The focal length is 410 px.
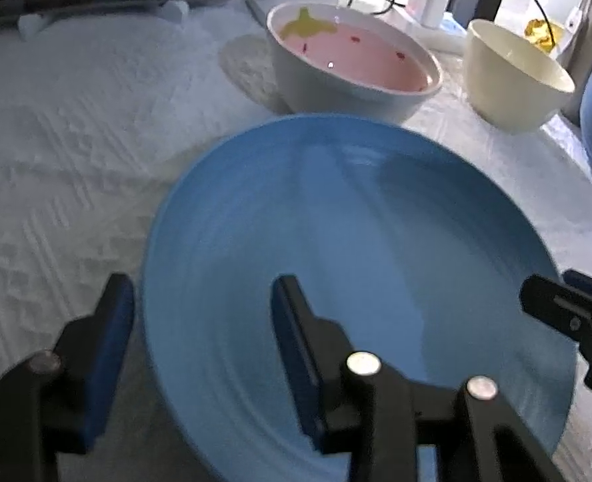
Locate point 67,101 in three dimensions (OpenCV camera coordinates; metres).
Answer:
(-0.141, -0.086, 0.216)

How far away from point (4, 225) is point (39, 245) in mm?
23

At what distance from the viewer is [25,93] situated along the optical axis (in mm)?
209

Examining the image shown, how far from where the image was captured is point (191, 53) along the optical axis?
27.9cm

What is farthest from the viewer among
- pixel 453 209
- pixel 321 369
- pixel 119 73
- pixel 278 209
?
pixel 119 73

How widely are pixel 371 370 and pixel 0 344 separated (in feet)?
0.45

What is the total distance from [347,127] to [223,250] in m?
0.09

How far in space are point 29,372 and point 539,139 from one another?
43.0 centimetres

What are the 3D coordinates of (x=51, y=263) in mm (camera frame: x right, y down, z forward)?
(-105, 12, 156)

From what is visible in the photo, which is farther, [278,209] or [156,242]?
[278,209]

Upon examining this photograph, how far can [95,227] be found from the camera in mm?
173

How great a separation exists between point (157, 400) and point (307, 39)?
0.25 m

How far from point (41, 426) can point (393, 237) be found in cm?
17.3

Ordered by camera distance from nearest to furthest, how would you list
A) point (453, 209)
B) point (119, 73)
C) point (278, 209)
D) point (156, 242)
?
point (156, 242)
point (278, 209)
point (453, 209)
point (119, 73)

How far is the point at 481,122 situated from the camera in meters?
0.33

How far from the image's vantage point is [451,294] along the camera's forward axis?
0.624 feet

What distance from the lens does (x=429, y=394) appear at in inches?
3.37

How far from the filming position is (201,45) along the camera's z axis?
11.41 inches

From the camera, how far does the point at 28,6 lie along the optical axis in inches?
9.50

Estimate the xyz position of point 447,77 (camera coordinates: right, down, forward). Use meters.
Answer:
(0.160, -0.155, 0.371)

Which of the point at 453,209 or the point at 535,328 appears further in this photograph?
the point at 453,209

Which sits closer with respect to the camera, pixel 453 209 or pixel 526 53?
pixel 453 209

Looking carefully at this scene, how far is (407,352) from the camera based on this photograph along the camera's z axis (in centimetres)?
17.3
